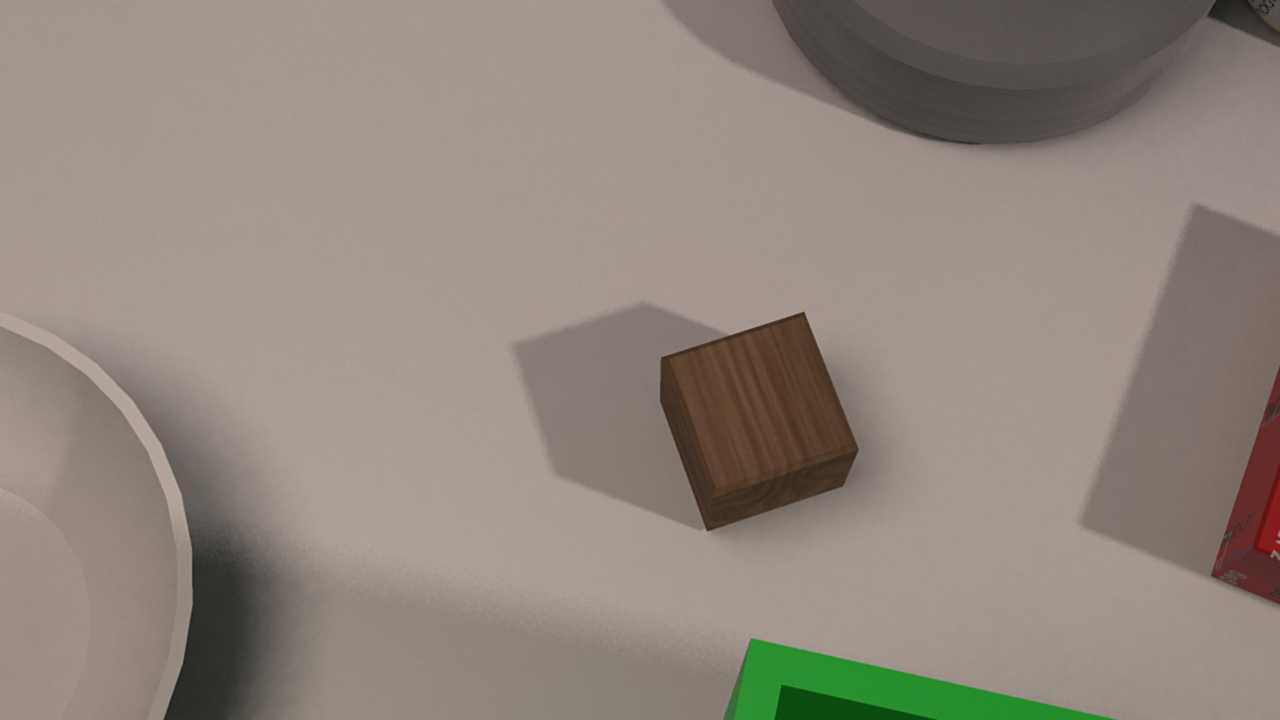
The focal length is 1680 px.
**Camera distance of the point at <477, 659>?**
Roughly 36.2 centimetres.

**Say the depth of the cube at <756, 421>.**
Roughly 34.6 centimetres.

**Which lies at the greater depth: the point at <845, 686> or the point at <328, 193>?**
The point at <328, 193>.

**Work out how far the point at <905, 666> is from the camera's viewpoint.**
Roughly 36.1 centimetres.

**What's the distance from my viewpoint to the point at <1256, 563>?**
Roughly 34.8 centimetres.

